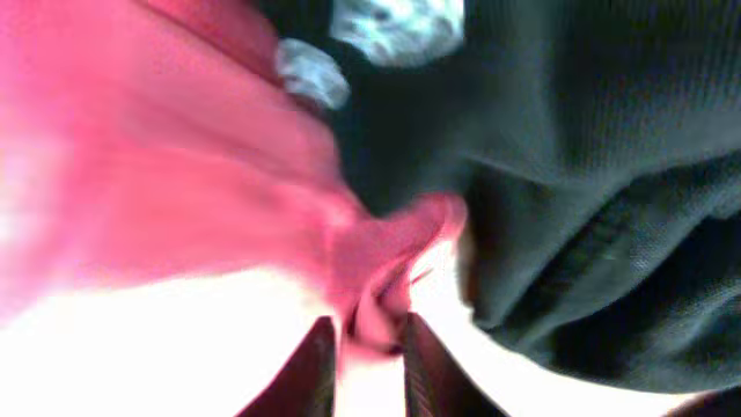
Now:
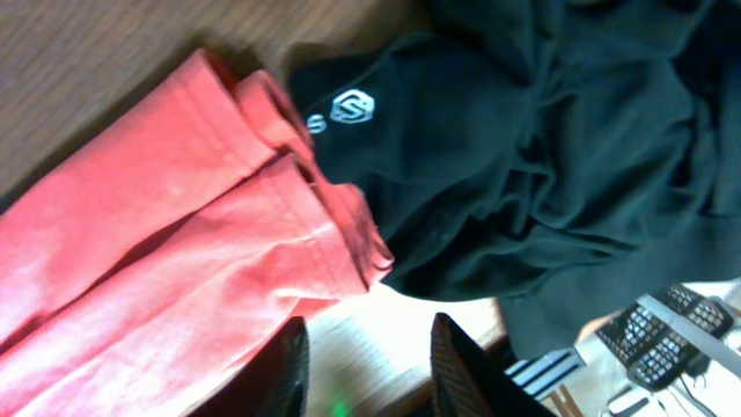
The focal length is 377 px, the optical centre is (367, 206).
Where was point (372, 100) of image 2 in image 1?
out of view
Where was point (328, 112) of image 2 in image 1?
[316, 32]
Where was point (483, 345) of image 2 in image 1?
[692, 400]
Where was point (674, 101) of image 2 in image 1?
out of view
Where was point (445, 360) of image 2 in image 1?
on the gripper
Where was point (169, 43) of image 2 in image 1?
out of view
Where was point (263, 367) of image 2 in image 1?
on the gripper
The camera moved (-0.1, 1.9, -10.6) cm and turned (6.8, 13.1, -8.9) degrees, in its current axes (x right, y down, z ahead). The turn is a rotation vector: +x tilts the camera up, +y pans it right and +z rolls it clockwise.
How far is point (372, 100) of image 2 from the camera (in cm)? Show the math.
In image 1: out of view, so can't triangulate
Depth ≈ 16.8 cm
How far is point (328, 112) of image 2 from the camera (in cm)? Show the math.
In image 1: (316, 32)
Lens distortion: small
With the camera's turn undone = (316, 32) rotated by (-6.8, -13.1, 8.9) degrees = (254, 64)
Parallax in x = 254 − 328 = -74 px
Pixels from centre = 254 − 367 = -113 px
Depth = (focal length × move right − pixels from centre × move ahead) ÷ parallax = (377 × (-0.1) − (-113) × (-10.6)) ÷ (-74) = (-37.7 − 1197.8) ÷ (-74) = -1235.5 ÷ (-74) = 16.7 cm
